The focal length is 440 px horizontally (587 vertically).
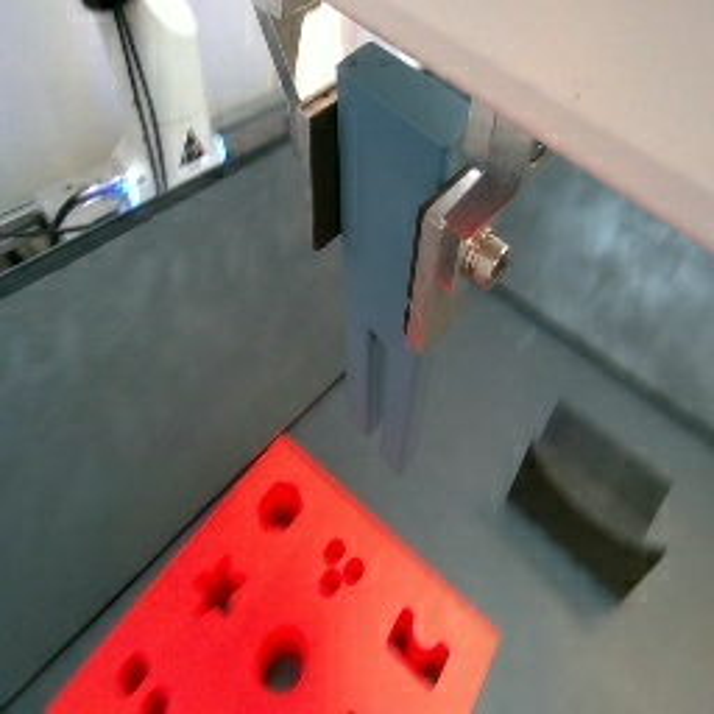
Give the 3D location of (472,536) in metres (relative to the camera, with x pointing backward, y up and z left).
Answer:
(-0.431, -0.131, -0.123)

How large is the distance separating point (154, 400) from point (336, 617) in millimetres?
221

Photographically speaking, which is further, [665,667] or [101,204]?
[101,204]

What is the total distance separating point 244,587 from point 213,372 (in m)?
0.166

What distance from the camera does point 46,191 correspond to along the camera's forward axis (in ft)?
2.310

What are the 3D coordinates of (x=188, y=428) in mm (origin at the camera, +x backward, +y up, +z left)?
(-423, -50, 156)

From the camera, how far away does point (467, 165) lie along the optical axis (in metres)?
0.107

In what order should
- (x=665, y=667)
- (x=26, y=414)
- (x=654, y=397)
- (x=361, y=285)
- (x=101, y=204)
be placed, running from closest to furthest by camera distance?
(x=361, y=285), (x=26, y=414), (x=665, y=667), (x=654, y=397), (x=101, y=204)

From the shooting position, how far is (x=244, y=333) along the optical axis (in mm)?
459

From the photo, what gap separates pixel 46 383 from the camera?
359mm

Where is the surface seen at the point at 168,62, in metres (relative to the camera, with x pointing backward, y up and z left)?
(-0.532, 0.274, 0.221)

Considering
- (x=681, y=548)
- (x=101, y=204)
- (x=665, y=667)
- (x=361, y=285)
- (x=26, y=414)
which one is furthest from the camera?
(x=101, y=204)

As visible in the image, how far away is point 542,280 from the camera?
603mm

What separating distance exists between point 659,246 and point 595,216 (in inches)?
3.16

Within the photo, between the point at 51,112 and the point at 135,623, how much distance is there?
64.3 cm

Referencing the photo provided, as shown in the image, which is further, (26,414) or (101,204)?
(101,204)

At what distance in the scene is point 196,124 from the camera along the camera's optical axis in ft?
1.901

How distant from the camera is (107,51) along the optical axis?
1.715 feet

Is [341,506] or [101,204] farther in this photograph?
[101,204]

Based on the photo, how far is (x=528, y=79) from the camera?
0.224 feet

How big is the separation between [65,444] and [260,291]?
21.0 centimetres

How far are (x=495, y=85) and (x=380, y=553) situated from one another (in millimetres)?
331

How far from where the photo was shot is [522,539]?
0.431m
